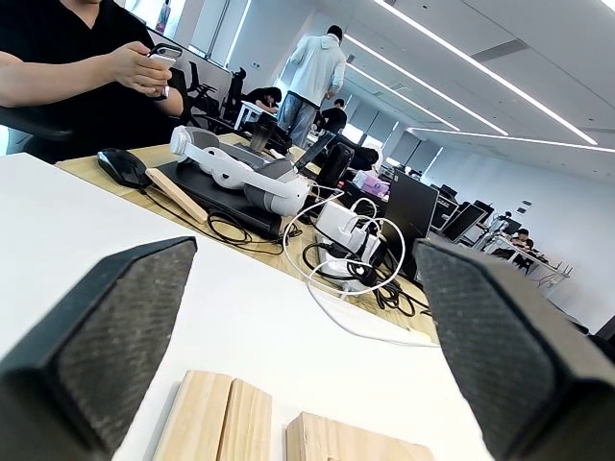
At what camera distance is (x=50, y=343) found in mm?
47

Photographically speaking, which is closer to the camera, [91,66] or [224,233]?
[224,233]

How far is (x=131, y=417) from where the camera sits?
0.210 feet

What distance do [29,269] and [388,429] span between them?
0.367 m

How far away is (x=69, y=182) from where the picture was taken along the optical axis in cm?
38.3

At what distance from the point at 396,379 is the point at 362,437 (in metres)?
0.152

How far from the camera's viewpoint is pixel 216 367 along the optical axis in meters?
0.260

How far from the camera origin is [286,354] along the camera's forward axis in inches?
12.38

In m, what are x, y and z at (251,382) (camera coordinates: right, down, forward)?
(-0.049, 0.131, 0.264)

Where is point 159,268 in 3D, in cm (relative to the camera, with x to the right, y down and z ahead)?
(-3.8, 0.8, 7.5)

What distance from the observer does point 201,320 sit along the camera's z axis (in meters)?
0.296

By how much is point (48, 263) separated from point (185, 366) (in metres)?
0.158

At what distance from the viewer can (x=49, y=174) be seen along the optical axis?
0.376 meters

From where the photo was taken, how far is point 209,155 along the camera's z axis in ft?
1.803

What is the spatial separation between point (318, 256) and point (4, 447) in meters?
0.549

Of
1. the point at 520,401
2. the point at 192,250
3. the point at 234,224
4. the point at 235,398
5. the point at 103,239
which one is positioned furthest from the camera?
the point at 234,224

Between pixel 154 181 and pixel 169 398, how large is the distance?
14.61 inches

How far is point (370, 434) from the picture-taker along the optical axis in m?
0.248

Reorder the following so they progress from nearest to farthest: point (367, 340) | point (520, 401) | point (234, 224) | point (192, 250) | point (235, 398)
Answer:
point (520, 401) < point (192, 250) < point (235, 398) < point (367, 340) < point (234, 224)

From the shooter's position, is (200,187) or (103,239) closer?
(103,239)

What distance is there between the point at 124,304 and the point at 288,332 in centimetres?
30.3

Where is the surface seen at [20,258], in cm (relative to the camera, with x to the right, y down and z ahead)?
(-24.9, 1.9, 25.3)
